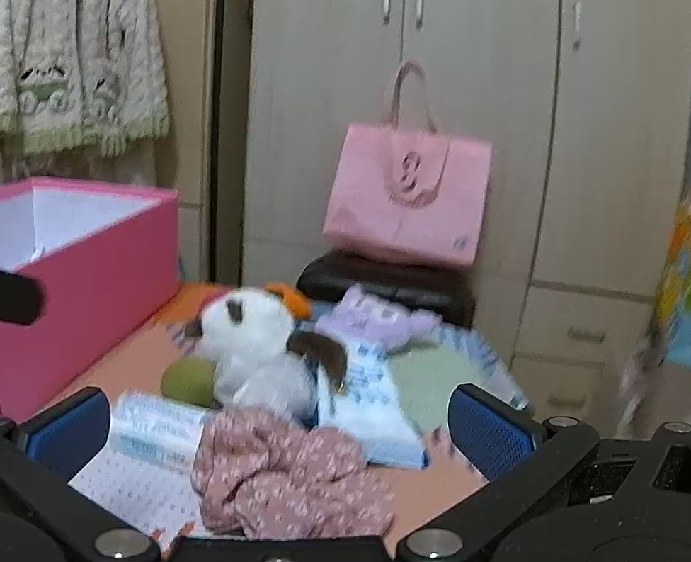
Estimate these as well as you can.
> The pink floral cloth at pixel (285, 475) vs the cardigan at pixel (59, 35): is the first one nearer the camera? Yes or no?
Yes.
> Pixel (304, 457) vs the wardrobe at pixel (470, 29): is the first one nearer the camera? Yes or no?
Yes.
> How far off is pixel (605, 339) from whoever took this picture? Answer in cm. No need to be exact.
The depth of pixel (605, 339) is 119 centimetres.
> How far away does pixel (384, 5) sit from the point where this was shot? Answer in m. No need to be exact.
The estimated depth of pixel (384, 5) from the camera is 1.04 metres.
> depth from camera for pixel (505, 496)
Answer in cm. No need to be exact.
The z-distance from the camera to pixel (505, 496) is 7 centimetres.
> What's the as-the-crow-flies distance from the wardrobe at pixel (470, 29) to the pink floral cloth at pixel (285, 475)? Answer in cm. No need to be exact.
The real-world distance between the wardrobe at pixel (470, 29) and the pink floral cloth at pixel (285, 475) is approximately 104 centimetres.
